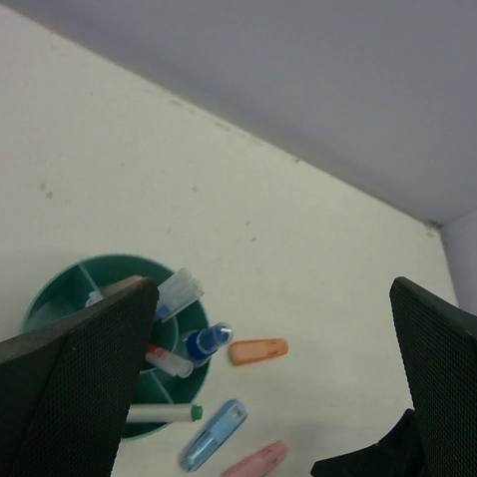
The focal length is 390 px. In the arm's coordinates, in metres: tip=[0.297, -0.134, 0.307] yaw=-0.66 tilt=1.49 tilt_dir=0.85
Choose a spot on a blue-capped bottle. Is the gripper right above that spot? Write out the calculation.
Blue-capped bottle: pixel (205, 342)
Spot straight below the gripper: (76, 428)
Offset right in the picture ≈ 0.045 m
Offset up in the picture ≈ 0.044 m
Picture right, in the arm's axes = (cos(yaw), sin(yaw)) = (cos(-0.66), sin(-0.66)) = (0.790, -0.613)
Picture up, in the arm's axes = (-sin(yaw), cos(yaw)) = (0.613, 0.790)
Move = offset right × picture right + offset up × picture up = 0.045 × (0.790, -0.613) + 0.044 × (0.613, 0.790) = (0.063, 0.007) m
New position = tip + move = (0.297, -0.134) + (0.063, 0.007) = (0.360, -0.127) m
Distance to move = √(0.063² + 0.007²) = 0.063 m
Lined up (within 0.02 m)? 0.063 ≥ 0.02, so no
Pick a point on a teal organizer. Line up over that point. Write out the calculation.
Teal organizer: pixel (65, 284)
Spot straight below the gripper: (76, 428)
Offset right in the picture ≈ -0.053 m
Offset up in the picture ≈ 0.097 m
Picture right, in the arm's axes = (cos(yaw), sin(yaw)) = (cos(-0.66), sin(-0.66)) = (0.790, -0.613)
Picture up, in the arm's axes = (-sin(yaw), cos(yaw)) = (0.613, 0.790)
Move = offset right × picture right + offset up × picture up = -0.053 × (0.790, -0.613) + 0.097 × (0.613, 0.790) = (0.018, 0.109) m
New position = tip + move = (0.297, -0.134) + (0.018, 0.109) = (0.315, -0.025) m
Distance to move = √(0.018² + 0.109²) = 0.110 m
Already lined up (within 0.02 m)? 0.110 ≥ 0.02, so no
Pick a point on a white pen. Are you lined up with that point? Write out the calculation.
White pen: pixel (165, 412)
Spot straight below the gripper: (76, 428)
Offset right in the picture ≈ 0.039 m
Offset up in the picture ≈ 0.001 m
Picture right, in the arm's axes = (cos(yaw), sin(yaw)) = (cos(-0.66), sin(-0.66)) = (0.790, -0.613)
Picture up, in the arm's axes = (-sin(yaw), cos(yaw)) = (0.613, 0.790)
Move = offset right × picture right + offset up × picture up = 0.039 × (0.790, -0.613) + 0.001 × (0.613, 0.790) = (0.031, -0.023) m
New position = tip + move = (0.297, -0.134) + (0.031, -0.023) = (0.328, -0.157) m
Distance to move = √(0.031² + (-0.023)²) = 0.039 m
Lined up (within 0.02 m)? 0.039 ≥ 0.02, so no
